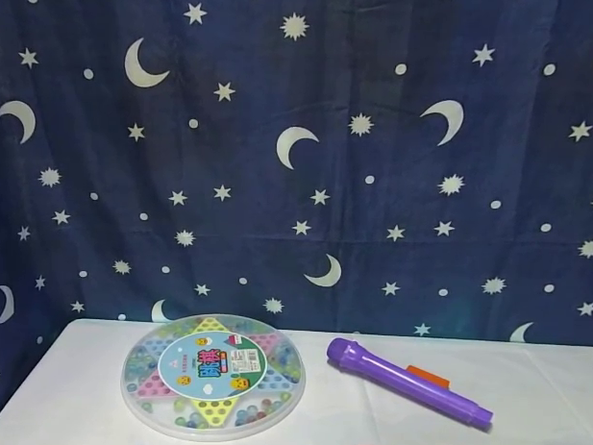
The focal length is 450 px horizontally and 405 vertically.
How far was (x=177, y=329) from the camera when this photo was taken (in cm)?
76.1

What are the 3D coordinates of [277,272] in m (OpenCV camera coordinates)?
(-0.034, 0.095, 0.768)

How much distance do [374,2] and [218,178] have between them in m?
0.326

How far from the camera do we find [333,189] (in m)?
0.721

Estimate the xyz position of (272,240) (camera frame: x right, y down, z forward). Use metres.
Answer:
(-0.041, 0.033, 0.744)

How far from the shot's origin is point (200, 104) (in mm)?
656

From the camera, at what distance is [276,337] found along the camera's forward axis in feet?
2.483

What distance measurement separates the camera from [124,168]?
0.687 meters

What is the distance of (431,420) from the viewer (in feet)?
2.046

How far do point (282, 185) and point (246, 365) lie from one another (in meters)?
0.316

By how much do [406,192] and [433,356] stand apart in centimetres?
29.4

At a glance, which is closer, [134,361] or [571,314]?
[134,361]

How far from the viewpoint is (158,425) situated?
1.827ft

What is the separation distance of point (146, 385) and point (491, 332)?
589 millimetres

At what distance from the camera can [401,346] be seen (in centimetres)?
76.6

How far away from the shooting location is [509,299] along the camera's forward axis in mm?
807

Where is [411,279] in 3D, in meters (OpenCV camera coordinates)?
(0.188, 0.108, 0.787)

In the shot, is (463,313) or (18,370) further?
(463,313)

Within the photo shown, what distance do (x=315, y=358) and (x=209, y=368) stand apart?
0.174 metres

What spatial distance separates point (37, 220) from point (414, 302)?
657mm
